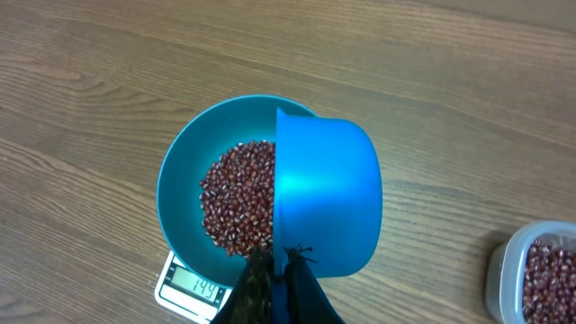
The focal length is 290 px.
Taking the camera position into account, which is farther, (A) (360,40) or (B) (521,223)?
(A) (360,40)

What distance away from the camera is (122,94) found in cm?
40.4

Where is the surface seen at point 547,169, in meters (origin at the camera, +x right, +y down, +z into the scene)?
(0.298, 0.010, 0.329)

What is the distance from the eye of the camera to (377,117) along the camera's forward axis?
1.194 feet

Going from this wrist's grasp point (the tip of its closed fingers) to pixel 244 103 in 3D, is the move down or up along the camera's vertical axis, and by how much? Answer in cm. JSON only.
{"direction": "up", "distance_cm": 8.8}

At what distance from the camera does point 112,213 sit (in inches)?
13.90

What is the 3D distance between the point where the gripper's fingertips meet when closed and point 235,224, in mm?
196

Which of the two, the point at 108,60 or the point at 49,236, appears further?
the point at 108,60

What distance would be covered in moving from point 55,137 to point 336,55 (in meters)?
0.397

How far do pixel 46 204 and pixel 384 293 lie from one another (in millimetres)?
418

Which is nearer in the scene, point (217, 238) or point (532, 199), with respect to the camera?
point (217, 238)

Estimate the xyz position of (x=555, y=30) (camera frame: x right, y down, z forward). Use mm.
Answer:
(353, -171, 379)

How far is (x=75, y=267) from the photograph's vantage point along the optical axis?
33.7 cm

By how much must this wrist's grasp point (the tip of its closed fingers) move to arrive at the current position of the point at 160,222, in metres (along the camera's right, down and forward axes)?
(-0.103, 0.017, 0.146)

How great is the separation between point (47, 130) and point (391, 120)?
1.503 feet

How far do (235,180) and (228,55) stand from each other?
205 millimetres

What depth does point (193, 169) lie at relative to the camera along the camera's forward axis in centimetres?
29.3

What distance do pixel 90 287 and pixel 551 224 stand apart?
1.519 feet

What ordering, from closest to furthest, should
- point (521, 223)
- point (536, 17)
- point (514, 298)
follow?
1. point (514, 298)
2. point (521, 223)
3. point (536, 17)

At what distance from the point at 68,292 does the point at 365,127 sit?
39.7 cm

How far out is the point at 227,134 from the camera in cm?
30.3

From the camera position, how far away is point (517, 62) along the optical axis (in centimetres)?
37.1

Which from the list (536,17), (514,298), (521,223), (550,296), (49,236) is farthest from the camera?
(536,17)

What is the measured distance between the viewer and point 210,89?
1.298ft

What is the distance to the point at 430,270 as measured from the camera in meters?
0.307

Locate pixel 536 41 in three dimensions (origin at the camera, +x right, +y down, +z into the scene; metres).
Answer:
(0.328, -0.155, 0.377)

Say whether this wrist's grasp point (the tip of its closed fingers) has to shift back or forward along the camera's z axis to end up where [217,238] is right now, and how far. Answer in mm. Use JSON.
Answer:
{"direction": "forward", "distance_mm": 187}
